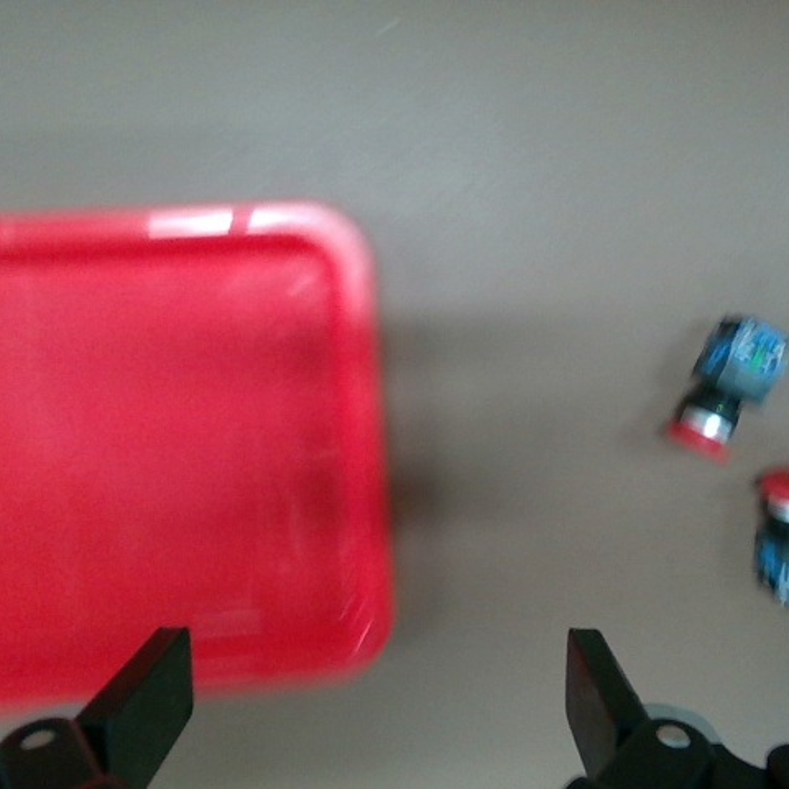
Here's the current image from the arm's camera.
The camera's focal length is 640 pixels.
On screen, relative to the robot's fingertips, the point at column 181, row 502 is higher.
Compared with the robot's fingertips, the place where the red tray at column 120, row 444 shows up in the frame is higher.
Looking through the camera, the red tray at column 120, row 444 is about 14.2 inches away.
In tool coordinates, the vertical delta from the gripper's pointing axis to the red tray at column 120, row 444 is 0.8 inches up.
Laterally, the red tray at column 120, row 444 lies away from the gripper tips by 6.3 inches left.
